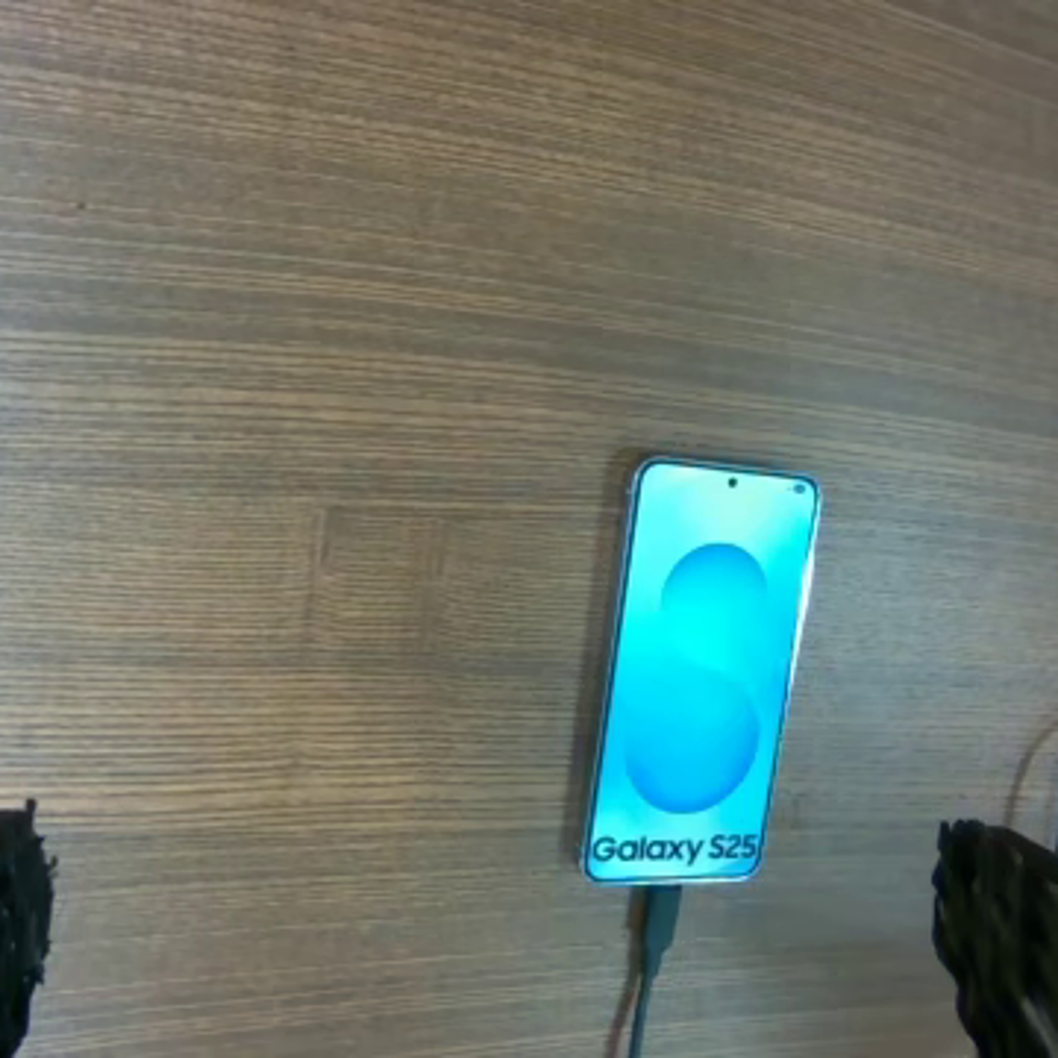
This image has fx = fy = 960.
- the phone located at 721,518 estimated length: 14.6 centimetres
- the phone located at 721,518 distance to camera: 31.8 centimetres
